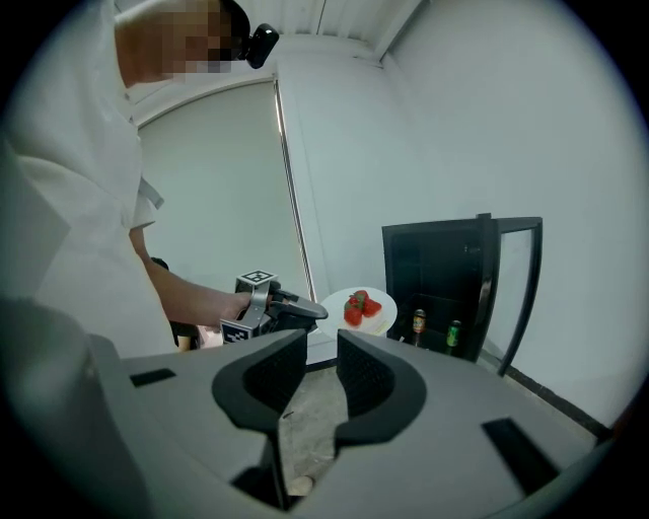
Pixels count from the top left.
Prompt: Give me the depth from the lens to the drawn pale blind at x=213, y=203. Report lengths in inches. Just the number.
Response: 39.0

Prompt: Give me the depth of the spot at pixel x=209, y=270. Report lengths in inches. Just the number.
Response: 41.4

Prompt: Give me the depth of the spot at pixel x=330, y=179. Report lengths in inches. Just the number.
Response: 37.3

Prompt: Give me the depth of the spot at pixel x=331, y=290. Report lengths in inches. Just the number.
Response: 40.8

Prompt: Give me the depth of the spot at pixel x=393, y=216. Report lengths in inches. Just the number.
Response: 41.1

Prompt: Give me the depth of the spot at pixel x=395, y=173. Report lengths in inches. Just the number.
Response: 39.7

